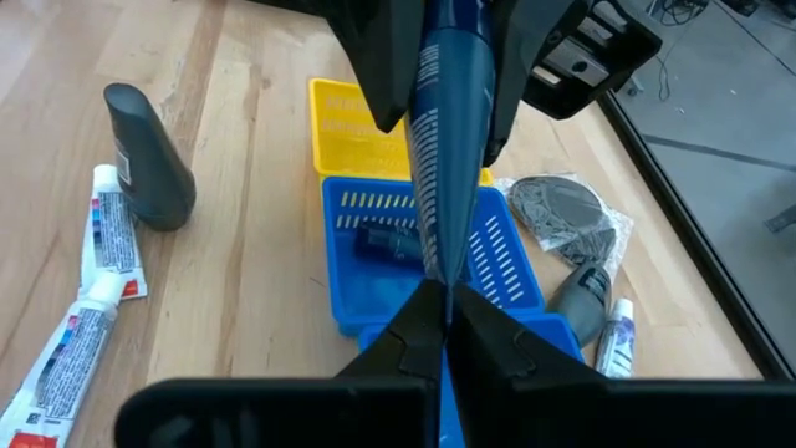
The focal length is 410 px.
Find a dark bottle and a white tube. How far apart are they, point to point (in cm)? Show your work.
Dark bottle: pixel (156, 178), depth ~ 24.4 cm
White tube: pixel (37, 418), depth ~ 20.7 cm
Offset in the image plane ~ 13.4 cm
Depth offset = 24.4 - 20.7 = 3.7 cm
Straight-line distance = sqrt(offset in the image plane**2 + depth offset**2) = sqrt(13.4**2 + 3.7**2) = 13.9 cm
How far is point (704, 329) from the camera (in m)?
0.407
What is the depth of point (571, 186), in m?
0.432
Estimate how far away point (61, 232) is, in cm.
27.0
